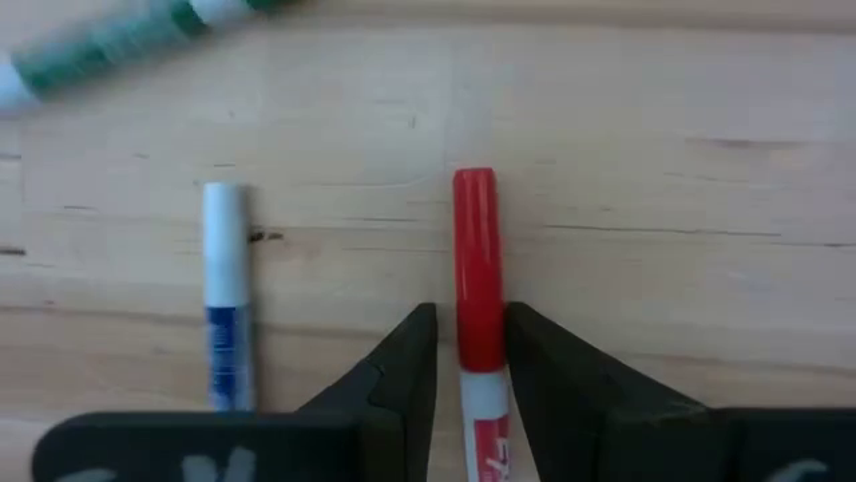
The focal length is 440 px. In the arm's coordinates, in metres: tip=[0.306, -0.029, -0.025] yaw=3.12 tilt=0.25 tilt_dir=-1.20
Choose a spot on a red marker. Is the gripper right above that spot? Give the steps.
Red marker: at (475, 280)
Spot straight below the gripper: (471, 317)
Gap right in the picture ≈ 0.001 m
Gap up in the picture ≈ 0.013 m
Picture right, in the arm's axes = (cos(yaw), sin(yaw)) = (cos(3.12), sin(3.12)) = (-1.000, 0.022)
Picture up, in the arm's axes = (-sin(yaw), cos(yaw)) = (-0.022, -1.000)
Move = gap right × picture right + gap up × picture up = 0.001 × (-1.000, 0.022) + 0.013 × (-0.022, -1.000) = (-0.001, -0.013) m
Goal = tip + move = (0.306, -0.029) + (-0.001, -0.013) = (0.305, -0.042) m
Distance to move = √((-0.001)² + (-0.013)²) = 0.013 m
Lined up (within 0.02 m)? 0.013 < 0.02, so yes
